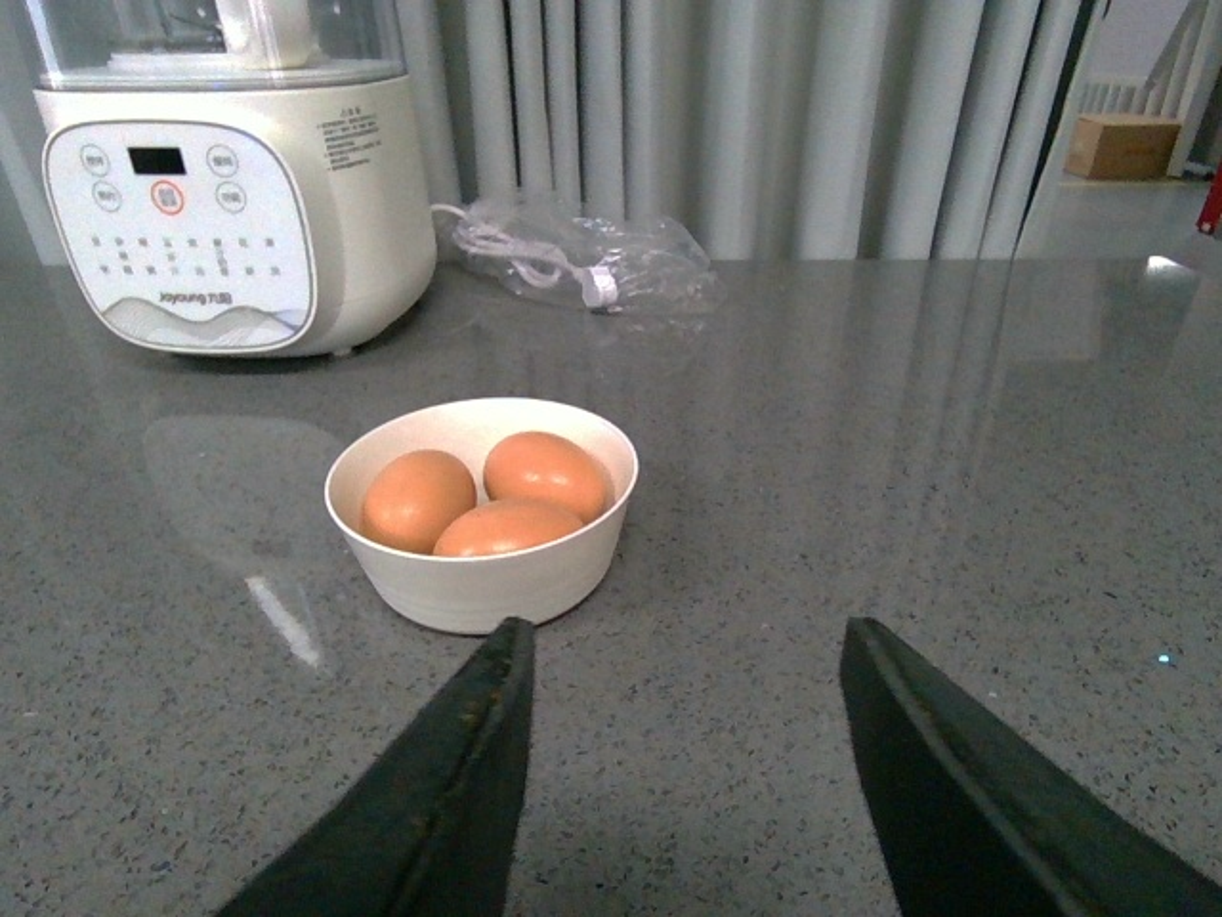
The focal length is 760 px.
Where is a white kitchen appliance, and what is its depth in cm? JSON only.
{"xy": [235, 170], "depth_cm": 40.9}
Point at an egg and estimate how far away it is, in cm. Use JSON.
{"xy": [516, 524], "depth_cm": 26.4}
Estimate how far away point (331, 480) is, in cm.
28.2
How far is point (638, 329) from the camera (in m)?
0.55
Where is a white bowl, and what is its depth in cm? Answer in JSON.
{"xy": [447, 593], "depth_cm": 25.4}
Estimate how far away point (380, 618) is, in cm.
28.7
